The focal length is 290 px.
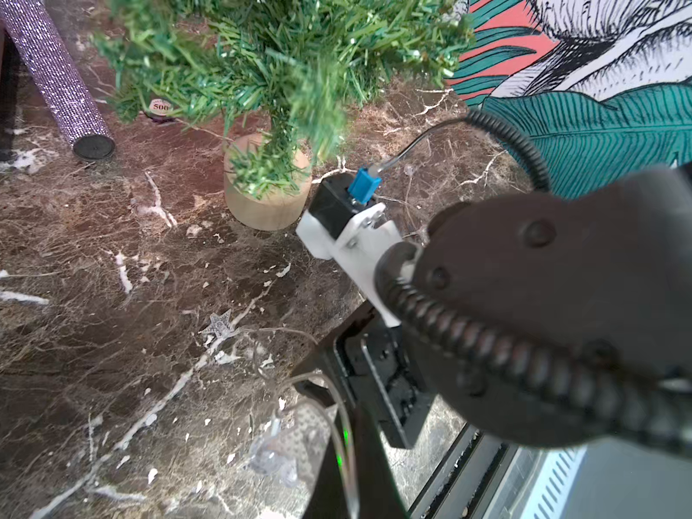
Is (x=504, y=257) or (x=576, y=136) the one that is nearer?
(x=504, y=257)

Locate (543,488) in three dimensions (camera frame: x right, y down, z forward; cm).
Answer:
(21.8, 23.6, 32.1)

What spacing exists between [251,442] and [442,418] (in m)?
0.20

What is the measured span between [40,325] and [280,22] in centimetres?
28.3

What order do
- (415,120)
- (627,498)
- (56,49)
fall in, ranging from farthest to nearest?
(415,120) → (627,498) → (56,49)

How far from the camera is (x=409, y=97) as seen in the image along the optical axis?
0.56 m

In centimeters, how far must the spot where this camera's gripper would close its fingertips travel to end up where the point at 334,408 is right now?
20.5

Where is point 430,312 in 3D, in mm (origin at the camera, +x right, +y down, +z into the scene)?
(24, 14, 81)

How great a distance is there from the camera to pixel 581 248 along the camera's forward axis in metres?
0.06

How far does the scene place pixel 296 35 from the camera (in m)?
0.17

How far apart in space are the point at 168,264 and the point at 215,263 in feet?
0.14

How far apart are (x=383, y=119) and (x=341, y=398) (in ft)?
1.51

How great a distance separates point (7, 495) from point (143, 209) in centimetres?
22.1

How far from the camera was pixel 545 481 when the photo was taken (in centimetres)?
32.5

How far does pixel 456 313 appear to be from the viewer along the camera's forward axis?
77mm

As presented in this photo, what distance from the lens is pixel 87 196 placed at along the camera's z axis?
0.29 metres

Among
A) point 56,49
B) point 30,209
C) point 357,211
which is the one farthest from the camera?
point 56,49

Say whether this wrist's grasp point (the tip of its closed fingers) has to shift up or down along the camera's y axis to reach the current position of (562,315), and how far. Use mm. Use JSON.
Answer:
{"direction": "up", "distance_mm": 37}

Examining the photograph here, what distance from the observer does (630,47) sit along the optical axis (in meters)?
0.46

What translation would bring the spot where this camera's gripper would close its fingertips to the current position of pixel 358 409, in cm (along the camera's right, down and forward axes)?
(0.1, -0.6, -0.8)

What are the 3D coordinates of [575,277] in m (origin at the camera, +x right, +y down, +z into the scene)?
(0.049, 0.004, 0.061)

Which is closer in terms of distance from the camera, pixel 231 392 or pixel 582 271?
pixel 582 271

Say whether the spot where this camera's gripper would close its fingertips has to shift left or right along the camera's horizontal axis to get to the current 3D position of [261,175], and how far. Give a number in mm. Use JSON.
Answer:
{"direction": "left", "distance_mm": 63}

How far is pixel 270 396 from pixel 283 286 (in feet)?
0.34

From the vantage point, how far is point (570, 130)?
568 mm

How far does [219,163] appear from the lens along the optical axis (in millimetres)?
357

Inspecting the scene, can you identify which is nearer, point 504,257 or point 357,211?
point 504,257
